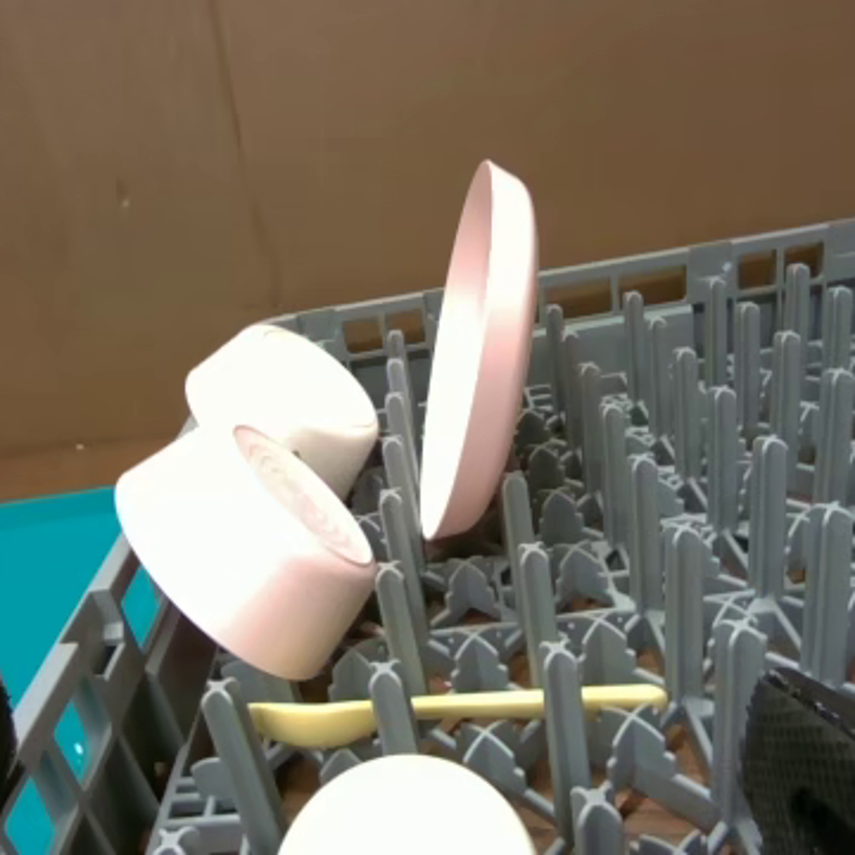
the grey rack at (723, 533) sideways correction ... 176 millimeters right
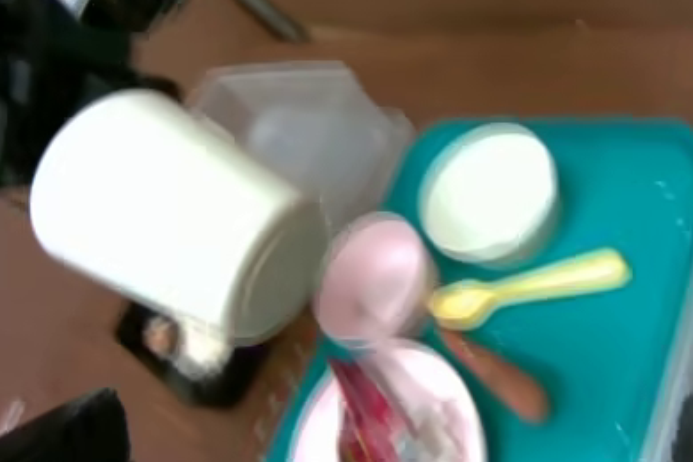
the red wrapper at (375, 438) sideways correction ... 20 millimeters left
